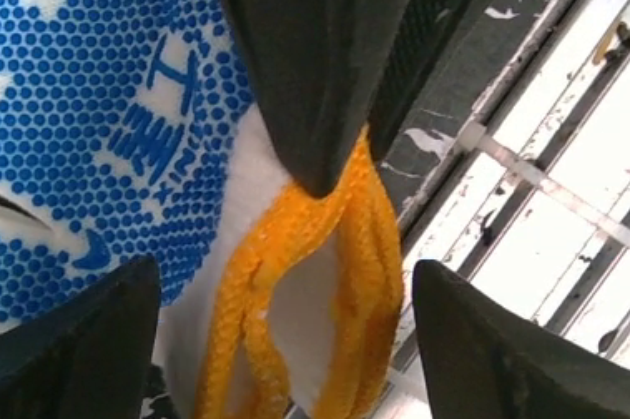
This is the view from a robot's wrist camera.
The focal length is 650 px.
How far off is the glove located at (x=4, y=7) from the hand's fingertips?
Around 11.3 centimetres
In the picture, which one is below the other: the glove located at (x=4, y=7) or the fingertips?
The fingertips
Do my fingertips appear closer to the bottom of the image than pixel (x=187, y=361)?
No
